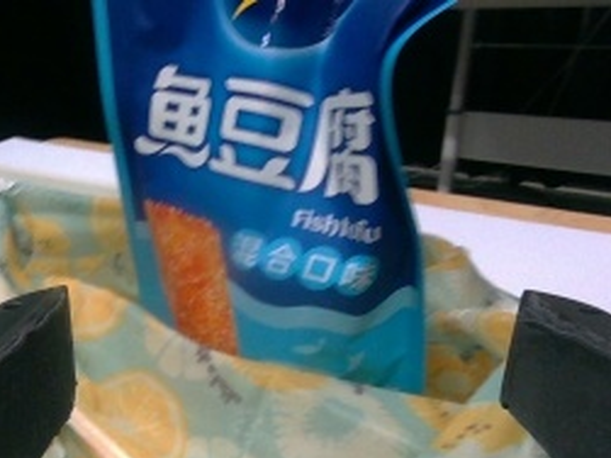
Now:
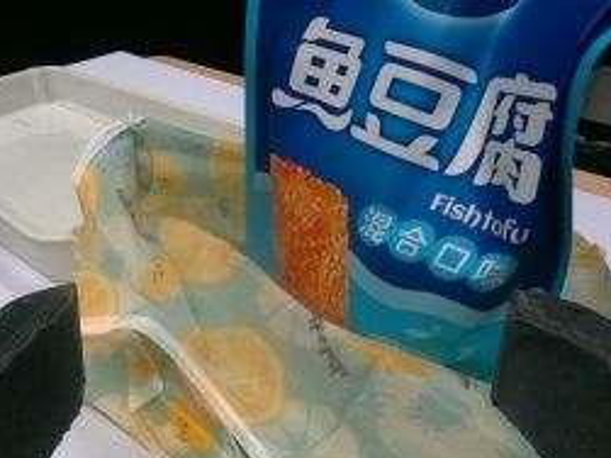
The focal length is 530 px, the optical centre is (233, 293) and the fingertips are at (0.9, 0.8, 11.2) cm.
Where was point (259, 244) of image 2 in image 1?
[151, 294]
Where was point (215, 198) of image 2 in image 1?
[103, 256]
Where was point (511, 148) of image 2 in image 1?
[348, 156]
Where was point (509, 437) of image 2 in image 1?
[404, 432]
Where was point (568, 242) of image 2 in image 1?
[416, 232]
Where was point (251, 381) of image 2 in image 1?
[150, 426]
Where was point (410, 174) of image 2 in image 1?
[268, 196]
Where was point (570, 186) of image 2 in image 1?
[405, 182]
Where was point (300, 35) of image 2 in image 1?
[152, 85]
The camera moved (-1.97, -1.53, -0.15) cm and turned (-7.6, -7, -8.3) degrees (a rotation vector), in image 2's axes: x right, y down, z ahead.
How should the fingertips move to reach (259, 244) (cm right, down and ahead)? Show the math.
Same point in image 1: (151, 294)
Lens distortion: small
Corrected for the turn = (151, 294) rotated by (7.6, 7, 8.3) degrees = (222, 217)
Disparity in x = 222 - 259 = -37 px
Pixels from centre = 222 - 233 = -11 px
Depth = (focal length · move right - pixels from centre · move ahead) / disparity = (530 · (-1.97) - (-11) · (-0.15)) / (-37) = (-1044.1 - 1.65) / (-37) = -1045.75 / (-37) = 28.3 cm
Right of the camera = (x - centre x) · depth / focal length = (259 - 233) · 28.3 / 530 = 1.4 cm
Down from the camera = (y - centre y) · depth / focal length = (244 - 293) · 28.3 / 530 = -2.6 cm
From the fingertips = (right, down, depth) - fingertips = (1.4, -2.6, 28.3) - (0.9, 0.8, 11.2) = (0.5, -3.4, 17.1) cm
Between the fingers? no
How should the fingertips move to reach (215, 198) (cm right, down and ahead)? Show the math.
Same point in image 1: (103, 256)
Lens distortion: small
Corrected for the turn = (103, 256) rotated by (7.6, 7, 8.3) degrees = (180, 172)
Disparity in x = 180 - 215 = -35 px
Pixels from centre = 180 - 233 = -53 px
Depth = (focal length · move right - pixels from centre · move ahead) / disparity = (530 · (-1.97) - (-53) · (-0.15)) / (-35) = (-1044.1 - 7.95) / (-35) = -1052.05 / (-35) = 30.1 cm
Right of the camera = (x - centre x) · depth / focal length = (215 - 233) · 30.1 / 530 = -1.0 cm
Down from the camera = (y - centre y) · depth / focal length = (198 - 293) · 30.1 / 530 = -5.4 cm
From the fingertips = (right, down, depth) - fingertips = (-1.0, -5.4, 30.1) - (0.9, 0.8, 11.2) = (-1.9, -6.2, 18.9) cm
Between the fingers? no
